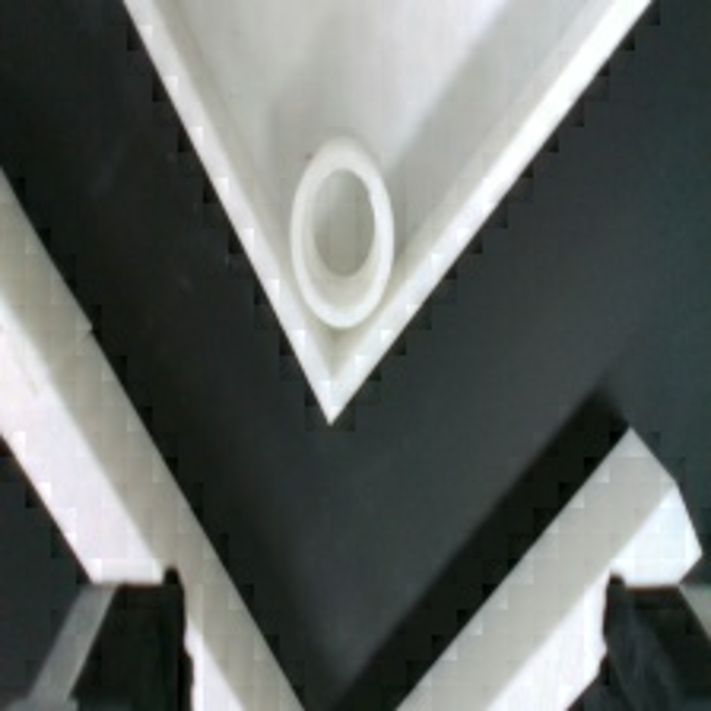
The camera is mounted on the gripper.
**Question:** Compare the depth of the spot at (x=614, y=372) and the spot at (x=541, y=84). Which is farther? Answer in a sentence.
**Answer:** The spot at (x=614, y=372) is further away.

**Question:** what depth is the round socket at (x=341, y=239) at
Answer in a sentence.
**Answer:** The round socket at (x=341, y=239) sits about 0.183 m away.

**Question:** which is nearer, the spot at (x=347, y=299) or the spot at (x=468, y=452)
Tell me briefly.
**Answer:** Should be the spot at (x=347, y=299).

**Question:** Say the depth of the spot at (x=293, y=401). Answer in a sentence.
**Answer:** I'd say 0.194 m.

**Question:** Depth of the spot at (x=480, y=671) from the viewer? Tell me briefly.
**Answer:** Roughly 0.193 m.

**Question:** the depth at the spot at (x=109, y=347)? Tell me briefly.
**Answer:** Somewhere near 0.188 m.

